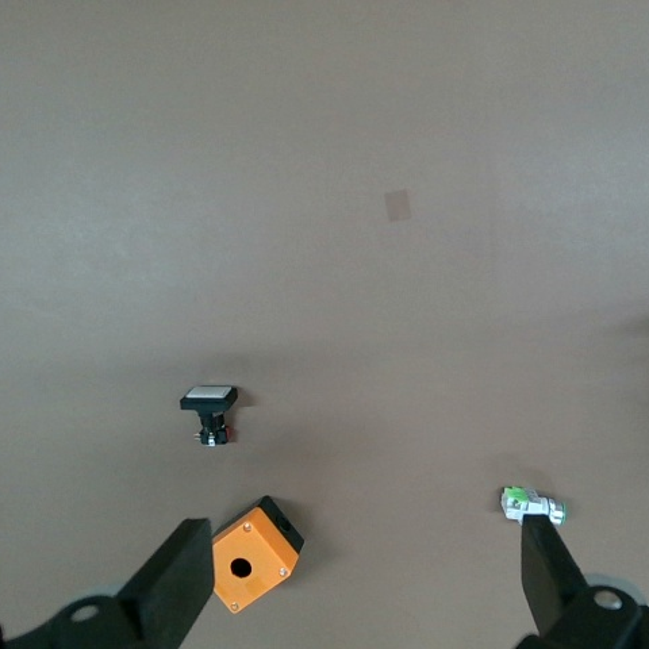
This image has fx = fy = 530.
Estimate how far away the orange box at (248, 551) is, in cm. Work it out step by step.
True span ≈ 7.8 cm
Edge pixels: (227, 523), (274, 586)
Span in the image = sqrt((274 - 227)^2 + (586 - 523)^2) = 79 px
Depth = focal length * true span / span in the image = 530 * 7.8 / 79 = 52.3 cm
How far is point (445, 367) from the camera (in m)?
0.56
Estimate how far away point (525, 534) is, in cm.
14.3
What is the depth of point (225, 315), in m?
0.56
